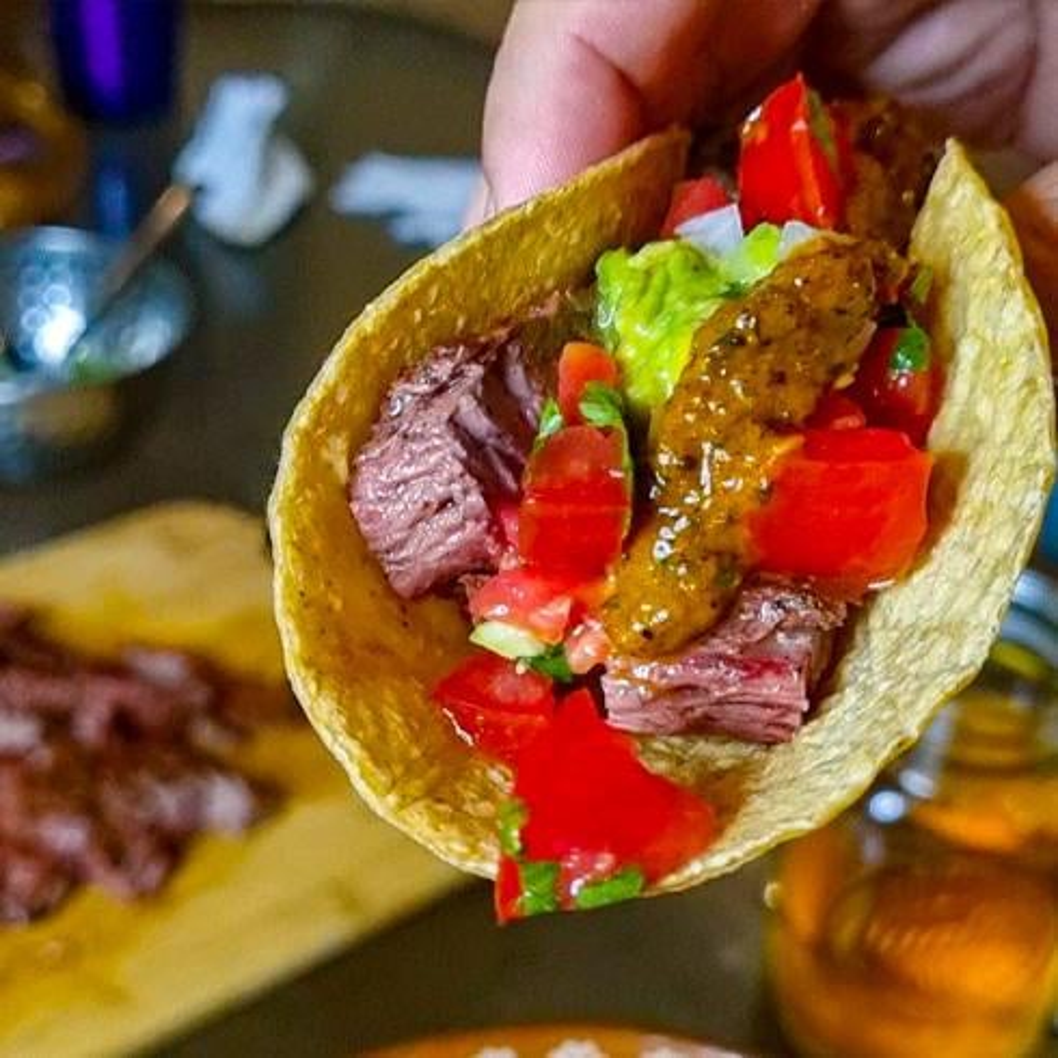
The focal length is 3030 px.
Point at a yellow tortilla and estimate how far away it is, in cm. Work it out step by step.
Position in the image: (892, 638)
Opposite edges: (283, 618), (1048, 430)
Apparent size = √((1048 − 283)² + (618 − 430)²) = 788 px
Real size ≈ 11.1 cm
Distance from the camera = focal length × real size / apparent size = 3030 × 11.1 / 788 = 42.7 cm
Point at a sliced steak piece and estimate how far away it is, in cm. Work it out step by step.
Position in the image: (445, 463)
Opposite edges: (394, 588), (504, 329)
Apparent size = √((504 − 394)² + (588 − 329)²) = 281 px
Real size ≈ 4.0 cm
Distance from the camera = focal length × real size / apparent size = 3030 × 4.0 / 281 = 43.1 cm
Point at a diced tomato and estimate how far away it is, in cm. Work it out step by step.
Position in the image: (603, 799)
Opposite edges: (525, 750), (692, 858)
Apparent size = √((692 − 525)² + (858 − 750)²) = 199 px
Real size ≈ 2.7 cm
Distance from the camera = focal length × real size / apparent size = 3030 × 2.7 / 199 = 41.1 cm
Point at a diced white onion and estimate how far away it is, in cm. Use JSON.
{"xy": [713, 229], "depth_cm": 45.1}
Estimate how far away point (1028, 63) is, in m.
0.60
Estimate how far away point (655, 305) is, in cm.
43.5
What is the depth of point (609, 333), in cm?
44.0
